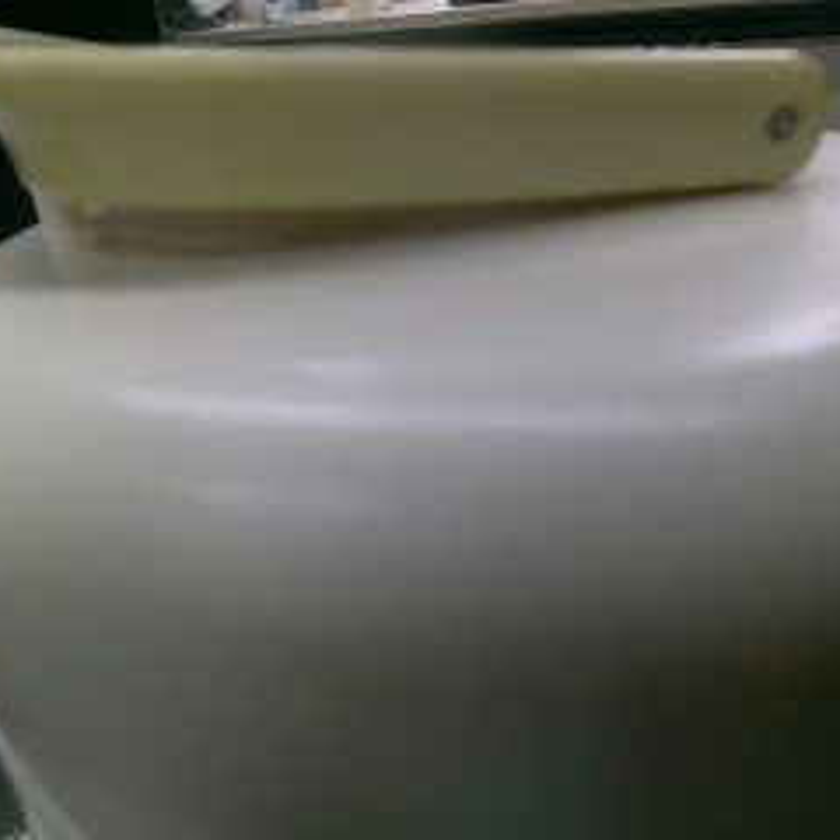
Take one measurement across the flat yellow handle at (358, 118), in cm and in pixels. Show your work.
True size ≈ 1.2 cm
Endpoints: (356, 203), (361, 49)
Size in the image = sqrt((361 - 356)^2 + (203 - 49)^2) = 154 px
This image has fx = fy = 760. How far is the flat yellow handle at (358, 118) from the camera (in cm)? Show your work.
Distance from the camera = focal length * true size / size in the image = 760 * 1.2 / 154 = 5.9 cm
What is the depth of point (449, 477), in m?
0.049
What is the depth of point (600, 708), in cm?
4.9
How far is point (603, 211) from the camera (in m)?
0.070
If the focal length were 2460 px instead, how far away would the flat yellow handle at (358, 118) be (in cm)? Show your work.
Distance from the camera = focal length * true size / size in the image = 2460 * 1.2 / 154 = 19.2 cm
